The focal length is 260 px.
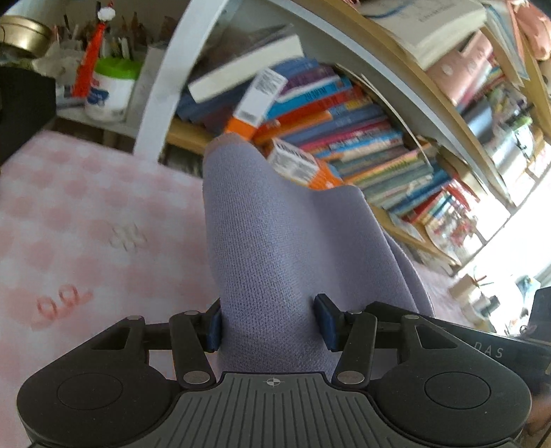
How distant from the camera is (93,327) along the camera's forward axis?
0.153 metres

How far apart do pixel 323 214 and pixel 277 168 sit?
24.1cm

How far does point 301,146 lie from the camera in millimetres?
462

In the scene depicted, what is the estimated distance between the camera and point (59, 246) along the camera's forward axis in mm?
179

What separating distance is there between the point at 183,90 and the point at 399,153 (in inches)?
17.38

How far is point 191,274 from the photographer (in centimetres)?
24.4

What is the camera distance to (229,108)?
39.5cm

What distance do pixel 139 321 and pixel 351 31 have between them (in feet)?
1.497

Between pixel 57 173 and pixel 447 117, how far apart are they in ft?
2.115

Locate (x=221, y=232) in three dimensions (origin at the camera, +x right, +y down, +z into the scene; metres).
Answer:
(-0.028, 0.004, 0.135)

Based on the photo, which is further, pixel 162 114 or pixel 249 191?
pixel 162 114

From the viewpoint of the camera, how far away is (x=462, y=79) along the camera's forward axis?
1.025 ft

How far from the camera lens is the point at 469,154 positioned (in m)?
0.540

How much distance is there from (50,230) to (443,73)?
56.9 cm

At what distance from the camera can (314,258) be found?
157 millimetres

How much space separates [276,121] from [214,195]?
31.8cm

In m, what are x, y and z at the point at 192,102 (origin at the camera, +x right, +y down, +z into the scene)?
(-0.132, -0.196, 0.376)

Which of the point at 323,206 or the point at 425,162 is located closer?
the point at 323,206

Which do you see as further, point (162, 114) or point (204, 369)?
point (162, 114)

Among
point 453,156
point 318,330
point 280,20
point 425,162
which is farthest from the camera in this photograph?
point 453,156

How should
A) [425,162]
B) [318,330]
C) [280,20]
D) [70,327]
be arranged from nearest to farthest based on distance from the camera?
[318,330]
[70,327]
[280,20]
[425,162]

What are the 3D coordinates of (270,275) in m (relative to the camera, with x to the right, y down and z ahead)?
(-0.003, 0.024, 0.121)

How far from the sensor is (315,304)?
125 millimetres
